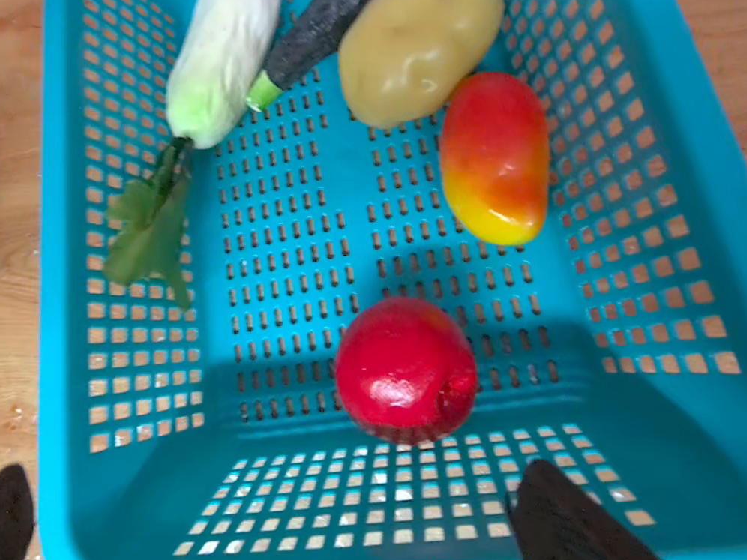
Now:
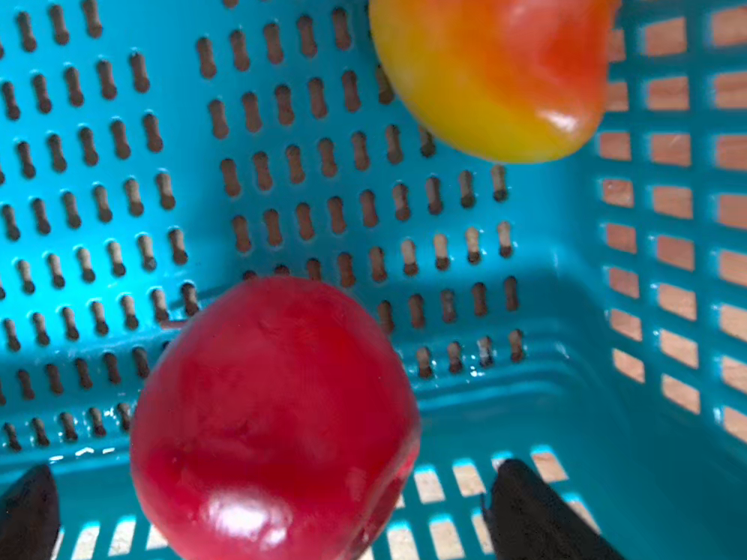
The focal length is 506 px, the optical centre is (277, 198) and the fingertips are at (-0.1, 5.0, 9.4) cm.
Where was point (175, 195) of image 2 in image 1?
[353, 277]
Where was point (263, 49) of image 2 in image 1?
[397, 209]
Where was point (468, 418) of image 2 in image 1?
[525, 411]
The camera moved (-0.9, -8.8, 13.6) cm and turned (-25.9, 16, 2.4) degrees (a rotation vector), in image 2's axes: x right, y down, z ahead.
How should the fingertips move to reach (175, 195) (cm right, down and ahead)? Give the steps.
Same point in image 1: (353, 277)
Lens distortion: small
Corrected for the turn = (353, 277) rotated by (25.9, -16, -2.4) degrees = (207, 41)
Disparity in y = 41 - 195 = -154 px
Pixels from centre = 41 - 198 = -157 px
Depth = (focal length * move down - pixels from centre * move ahead) / disparity = (506 * (-8.8) - (-157) * 13.6) / (-154) = (-4452.8 - (-2135.2)) / (-154) = -2317.6 / (-154) = 15.0 cm
Right of the camera = (x - centre x) * depth / focal length = (175 - 277) * 15.0 / 506 = -3.0 cm
Down from the camera = (y - centre y) * depth / focal length = (195 - 198) * 15.0 / 506 = -0.1 cm
From the fingertips = (right, down, depth) - fingertips = (-3.0, -0.1, 15.0) - (-0.1, 5.0, 9.4) = (-2.9, -5.1, 5.6) cm
Would the fingertips close on that exact spot? no
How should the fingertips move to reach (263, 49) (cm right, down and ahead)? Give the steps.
Same point in image 1: (397, 209)
Lens distortion: small, but non-square pixels can throw off triangulation
Depth ≈ 13.4 cm
Right of the camera ≈ -0.4 cm
Down from the camera ≈ -3.7 cm
From the fingertips = (right, down, depth) - fingertips = (-0.4, -3.7, 13.4) - (-0.1, 5.0, 9.4) = (-0.3, -8.7, 4.0) cm
Would the fingertips close on that exact spot? no
